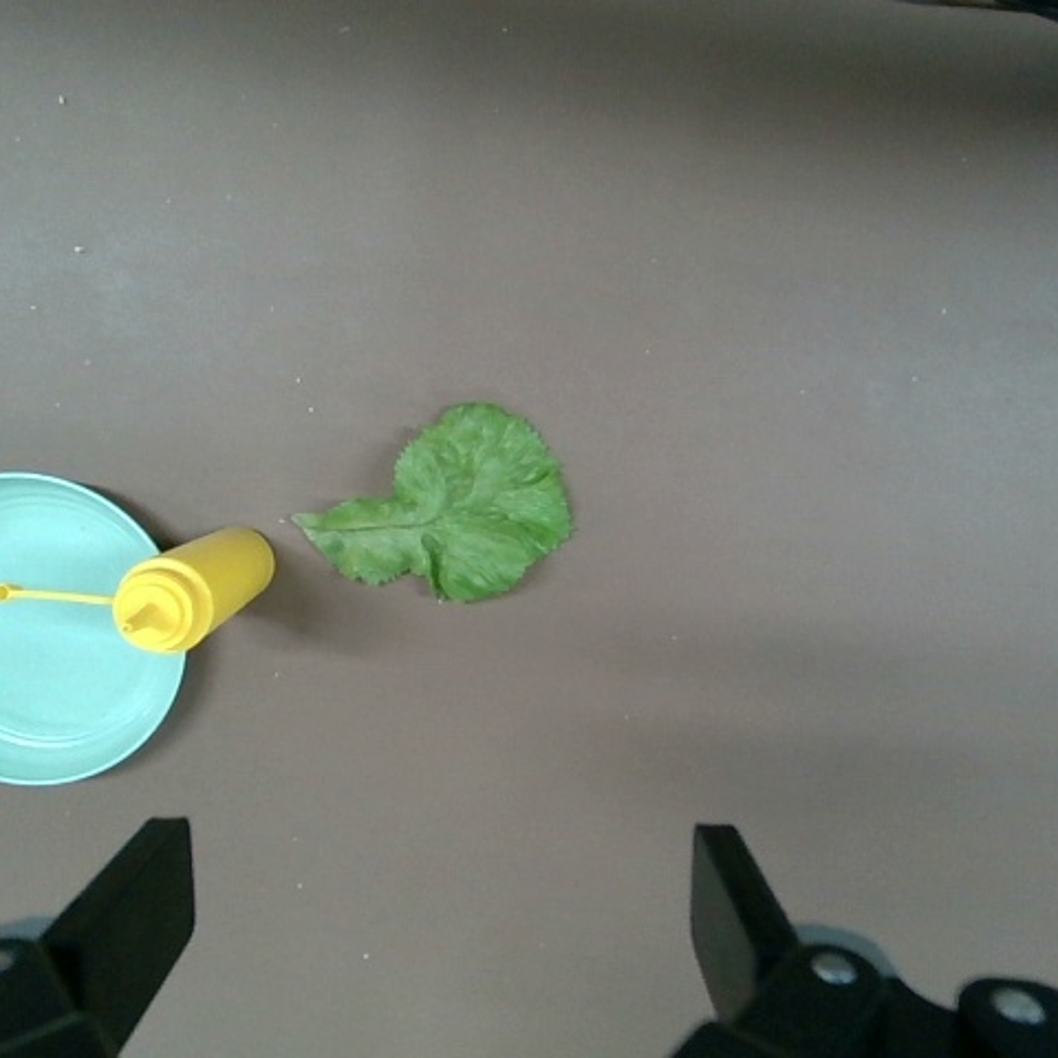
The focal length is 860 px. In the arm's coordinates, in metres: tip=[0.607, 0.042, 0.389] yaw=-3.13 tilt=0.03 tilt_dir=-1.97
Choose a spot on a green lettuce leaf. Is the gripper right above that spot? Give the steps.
Green lettuce leaf: pixel (472, 512)
Going straight down, the gripper lands at: (473, 575)
Error right in the image ≈ -0.001 m
Error up in the image ≈ 0.040 m
Image right, in the arm's axes = (cos(yaw), sin(yaw)) = (cos(-3.13), sin(-3.13)) = (-1.000, -0.012)
Image up, in the arm's axes = (-sin(yaw), cos(yaw)) = (0.012, -1.000)
Move = error right × image right + error up × image up = -0.001 × (-1.000, -0.012) + 0.040 × (0.012, -1.000) = (0.001, -0.040) m
Goal = tip + move = (0.607, 0.042) + (0.001, -0.040) = (0.608, 0.002) m
Length of the move = √(0.001² + (-0.040)²) = 0.040 m
Lined up (within 0.02 m)? 0.040 ≥ 0.02, so no
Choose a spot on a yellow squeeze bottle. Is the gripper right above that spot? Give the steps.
Yellow squeeze bottle: pixel (175, 596)
Going straight down, the gripper lands at: (473, 575)
Error right in the image ≈ -0.145 m
Error up in the image ≈ 0.009 m, ignoring height (the point only appears below the landing spot because of the viewpoint)
Image right, in the arm's axes = (cos(yaw), sin(yaw)) = (cos(-3.13), sin(-3.13)) = (-1.000, -0.012)
Image up, in the arm's axes = (-sin(yaw), cos(yaw)) = (0.012, -1.000)
Move = error right × image right + error up × image up = -0.145 × (-1.000, -0.012) + 0.009 × (0.012, -1.000) = (0.145, -0.007) m
Goal = tip + move = (0.607, 0.042) + (0.145, -0.007) = (0.752, 0.035) m
Length of the move = √(0.145² + (-0.007)²) = 0.145 m
Lined up (within 0.02 m)? 0.145 ≥ 0.02, so no
